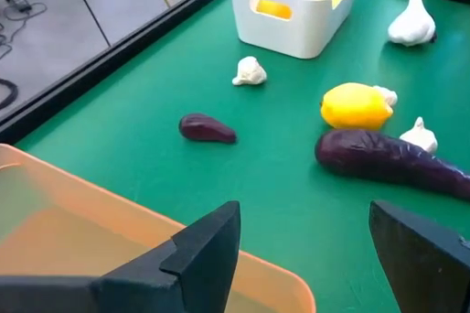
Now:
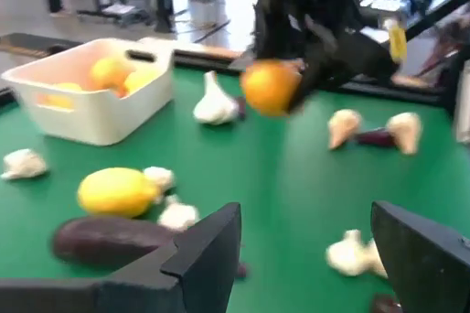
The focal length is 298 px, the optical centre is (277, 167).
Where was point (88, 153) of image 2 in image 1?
[290, 64]
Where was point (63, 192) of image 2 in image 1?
[287, 102]
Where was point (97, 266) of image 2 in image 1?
[354, 176]
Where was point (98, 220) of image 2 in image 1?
[363, 133]
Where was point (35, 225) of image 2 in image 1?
[277, 130]
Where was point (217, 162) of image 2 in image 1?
[421, 87]
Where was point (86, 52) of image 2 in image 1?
out of view
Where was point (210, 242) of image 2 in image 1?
on the gripper
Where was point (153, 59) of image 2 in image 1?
out of view
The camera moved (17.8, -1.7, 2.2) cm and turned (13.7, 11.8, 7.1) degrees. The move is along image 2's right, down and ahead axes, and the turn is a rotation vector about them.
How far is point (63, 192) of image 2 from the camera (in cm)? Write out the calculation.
Match in image 1: (287, 102)
Lens distortion: small
Corrected for the turn = (287, 102) rotated by (-13.7, -11.8, -7.1) degrees = (222, 177)
Parallax in x = 222 - 63 = 159 px
Pixels from centre = 222 - 277 = -55 px
Depth = (focal length * move right - pixels from centre * move ahead) / parallax = (298 * 17.8 - (-55) * 2.2) / 159 = (5304.4 - (-121)) / 159 = 5425.4 / 159 = 34.1 cm
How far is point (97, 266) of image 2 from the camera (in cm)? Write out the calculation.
Match in image 1: (354, 176)
Lens distortion: small
Corrected for the turn = (354, 176) rotated by (-13.7, -11.8, -7.1) degrees = (297, 242)
Parallax in x = 297 - 97 = 200 px
Pixels from centre = 297 - 277 = 20 px
Depth = (focal length * move right - pixels from centre * move ahead) / parallax = (298 * 17.8 - 20 * 2.2) / 200 = (5304.4 - 44) / 200 = 5260.4 / 200 = 26.3 cm
